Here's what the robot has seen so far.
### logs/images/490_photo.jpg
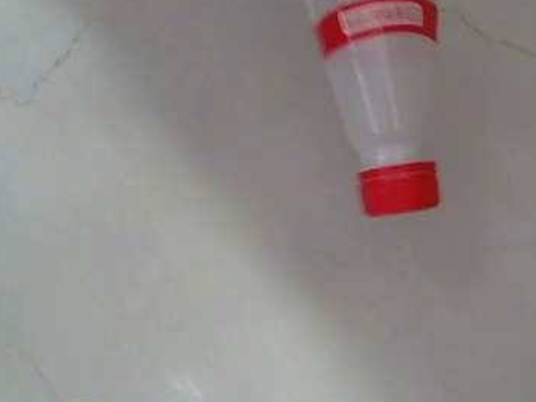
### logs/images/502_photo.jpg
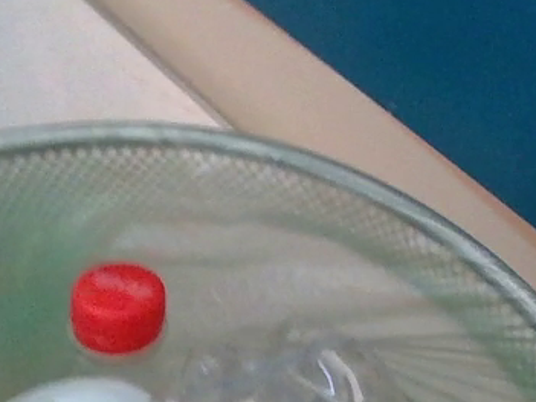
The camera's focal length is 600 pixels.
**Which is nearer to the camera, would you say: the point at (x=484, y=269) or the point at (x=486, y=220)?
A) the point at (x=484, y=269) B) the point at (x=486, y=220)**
A

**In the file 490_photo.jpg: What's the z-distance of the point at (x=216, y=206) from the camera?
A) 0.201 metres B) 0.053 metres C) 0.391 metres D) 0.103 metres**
C

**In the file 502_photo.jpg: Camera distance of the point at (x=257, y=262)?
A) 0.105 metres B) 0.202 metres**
B

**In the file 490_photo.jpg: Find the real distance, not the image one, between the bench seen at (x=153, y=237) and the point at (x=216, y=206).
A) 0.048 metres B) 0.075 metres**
A

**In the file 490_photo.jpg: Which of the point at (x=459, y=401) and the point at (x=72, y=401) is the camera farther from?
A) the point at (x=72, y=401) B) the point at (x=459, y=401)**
A

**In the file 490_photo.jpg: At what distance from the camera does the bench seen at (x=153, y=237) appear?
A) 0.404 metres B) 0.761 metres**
A

